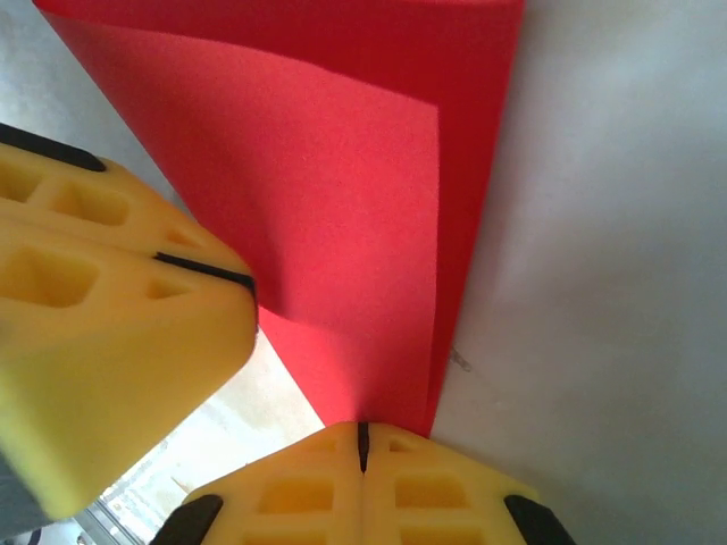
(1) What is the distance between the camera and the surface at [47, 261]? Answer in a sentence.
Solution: The estimated depth of the surface at [47, 261] from the camera is 0.061 metres.
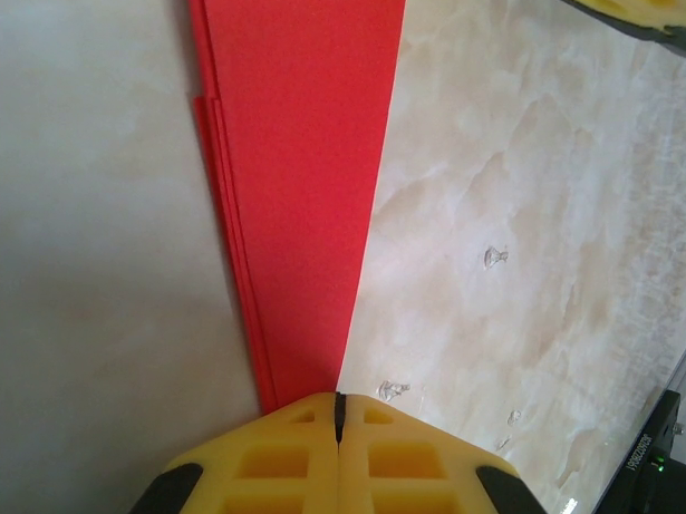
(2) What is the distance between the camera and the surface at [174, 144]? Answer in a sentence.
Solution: The estimated depth of the surface at [174, 144] from the camera is 0.064 metres.
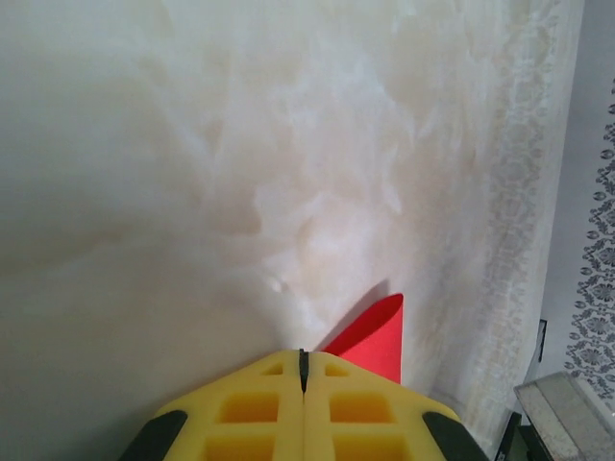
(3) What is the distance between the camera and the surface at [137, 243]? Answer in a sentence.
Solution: The estimated depth of the surface at [137, 243] from the camera is 0.062 metres.
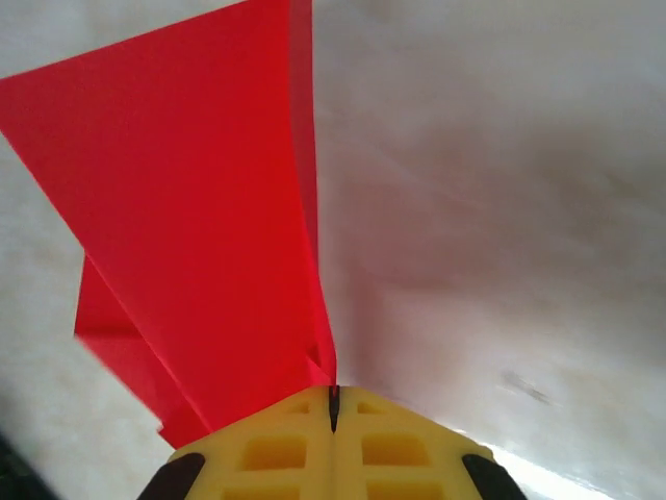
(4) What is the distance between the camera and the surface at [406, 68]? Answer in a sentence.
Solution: The estimated depth of the surface at [406, 68] from the camera is 0.165 metres.
